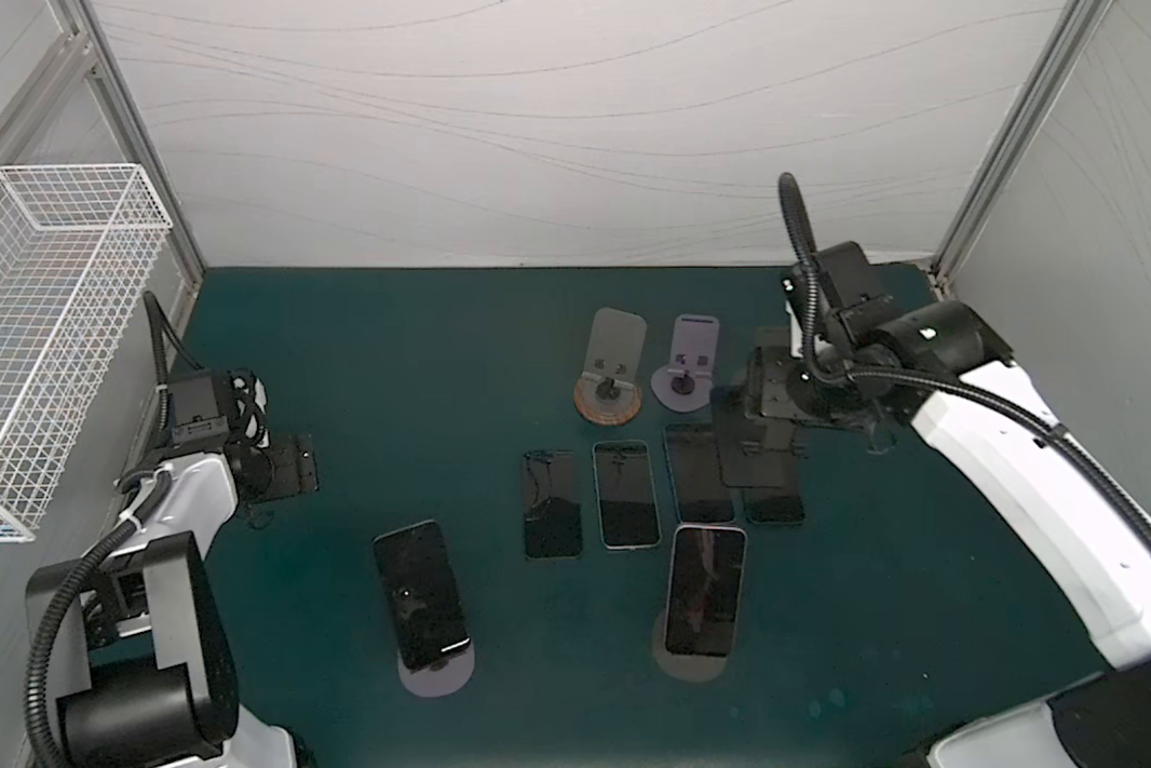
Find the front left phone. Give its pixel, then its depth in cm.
(430, 616), 78.3 cm
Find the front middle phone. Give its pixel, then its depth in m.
(705, 578), 0.789 m
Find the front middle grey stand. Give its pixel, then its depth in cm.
(682, 665), 85.6 cm
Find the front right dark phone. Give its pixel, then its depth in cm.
(551, 503), 97.9 cm
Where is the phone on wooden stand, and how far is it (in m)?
(631, 511), 0.968 m
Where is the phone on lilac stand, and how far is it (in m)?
(702, 488), 0.997 m
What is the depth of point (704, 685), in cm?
84.4
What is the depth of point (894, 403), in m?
0.543
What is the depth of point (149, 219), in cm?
79.0
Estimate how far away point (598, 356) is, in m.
1.020
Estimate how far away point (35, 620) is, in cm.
45.1
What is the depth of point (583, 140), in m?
1.110
